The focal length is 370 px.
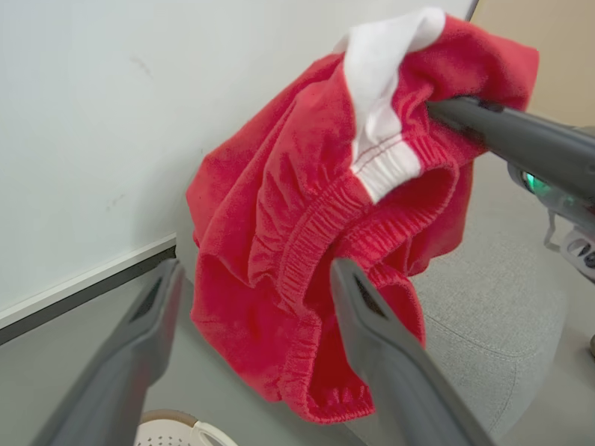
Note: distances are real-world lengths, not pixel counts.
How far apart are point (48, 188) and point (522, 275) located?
66.4 cm

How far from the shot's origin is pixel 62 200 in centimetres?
53.9

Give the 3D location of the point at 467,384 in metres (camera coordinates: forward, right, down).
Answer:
(0.402, 0.181, 0.173)

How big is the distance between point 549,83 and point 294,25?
1171mm

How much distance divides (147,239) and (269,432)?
44.0 cm

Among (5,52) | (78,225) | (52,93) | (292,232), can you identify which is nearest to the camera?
(292,232)

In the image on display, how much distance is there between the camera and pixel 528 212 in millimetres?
573

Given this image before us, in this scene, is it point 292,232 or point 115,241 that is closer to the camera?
point 292,232

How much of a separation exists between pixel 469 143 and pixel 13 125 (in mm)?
527

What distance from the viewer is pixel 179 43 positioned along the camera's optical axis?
577 millimetres

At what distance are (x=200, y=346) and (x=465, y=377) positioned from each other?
0.44 m

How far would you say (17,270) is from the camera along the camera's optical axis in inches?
20.84

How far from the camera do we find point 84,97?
494 millimetres

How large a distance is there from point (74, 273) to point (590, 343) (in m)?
1.17

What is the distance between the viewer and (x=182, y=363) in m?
0.63

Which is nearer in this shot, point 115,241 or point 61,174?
point 61,174

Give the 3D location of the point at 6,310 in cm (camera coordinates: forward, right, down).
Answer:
(54.2, -48.8, 14.7)

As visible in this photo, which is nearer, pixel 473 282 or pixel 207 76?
pixel 473 282

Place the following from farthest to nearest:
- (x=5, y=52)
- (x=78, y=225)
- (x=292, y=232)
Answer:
(x=78, y=225), (x=5, y=52), (x=292, y=232)

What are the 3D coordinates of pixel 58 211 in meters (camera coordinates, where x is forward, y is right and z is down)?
(0.542, -0.383, -0.020)

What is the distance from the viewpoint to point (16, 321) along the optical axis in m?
0.56

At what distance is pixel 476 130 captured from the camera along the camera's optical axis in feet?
0.51

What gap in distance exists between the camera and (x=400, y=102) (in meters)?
0.15
